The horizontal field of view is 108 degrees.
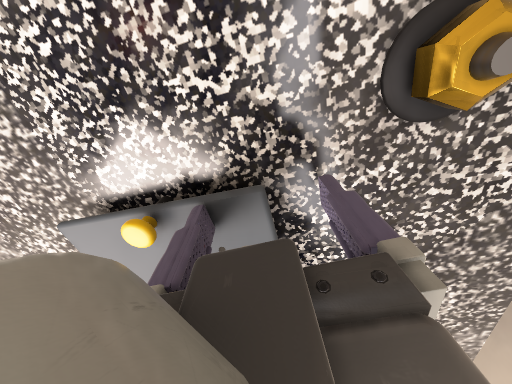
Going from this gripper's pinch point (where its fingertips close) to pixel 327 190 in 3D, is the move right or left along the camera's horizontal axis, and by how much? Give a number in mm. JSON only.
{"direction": "right", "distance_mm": 43}

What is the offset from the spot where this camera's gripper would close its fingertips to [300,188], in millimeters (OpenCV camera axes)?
(37, -14, 20)

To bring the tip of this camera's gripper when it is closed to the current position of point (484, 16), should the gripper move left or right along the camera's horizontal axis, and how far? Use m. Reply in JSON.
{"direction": "right", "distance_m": 0.103}

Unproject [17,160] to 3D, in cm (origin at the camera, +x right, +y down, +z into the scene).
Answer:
(-24.5, -3.2, 19.2)

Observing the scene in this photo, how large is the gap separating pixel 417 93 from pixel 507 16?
0.039m

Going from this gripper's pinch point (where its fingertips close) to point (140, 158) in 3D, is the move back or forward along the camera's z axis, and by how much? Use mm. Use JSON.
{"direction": "forward", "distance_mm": 20}

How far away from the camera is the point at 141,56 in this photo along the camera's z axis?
137mm

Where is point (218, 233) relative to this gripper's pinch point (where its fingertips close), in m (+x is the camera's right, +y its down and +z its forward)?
(-0.041, 0.028, 0.015)

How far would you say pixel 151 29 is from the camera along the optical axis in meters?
0.128

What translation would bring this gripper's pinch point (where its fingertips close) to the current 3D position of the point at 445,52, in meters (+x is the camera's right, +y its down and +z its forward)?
(0.092, -0.083, -0.061)

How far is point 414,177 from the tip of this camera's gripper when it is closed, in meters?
0.134

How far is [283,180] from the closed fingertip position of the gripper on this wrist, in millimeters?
34

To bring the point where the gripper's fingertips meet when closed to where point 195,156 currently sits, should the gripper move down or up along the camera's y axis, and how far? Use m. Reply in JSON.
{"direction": "up", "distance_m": 0.043}

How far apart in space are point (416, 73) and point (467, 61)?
0.023m

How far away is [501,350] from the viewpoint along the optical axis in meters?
0.353

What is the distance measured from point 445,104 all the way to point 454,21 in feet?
0.135

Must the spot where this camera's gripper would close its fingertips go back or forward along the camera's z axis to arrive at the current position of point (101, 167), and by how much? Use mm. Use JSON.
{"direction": "forward", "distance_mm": 29}

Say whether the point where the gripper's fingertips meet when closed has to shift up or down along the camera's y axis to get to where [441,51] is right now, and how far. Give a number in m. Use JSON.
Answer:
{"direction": "up", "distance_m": 0.084}

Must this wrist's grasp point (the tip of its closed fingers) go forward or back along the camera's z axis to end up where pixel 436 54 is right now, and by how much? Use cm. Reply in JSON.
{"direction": "back", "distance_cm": 5.9}

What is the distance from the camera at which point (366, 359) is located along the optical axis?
4.4 centimetres
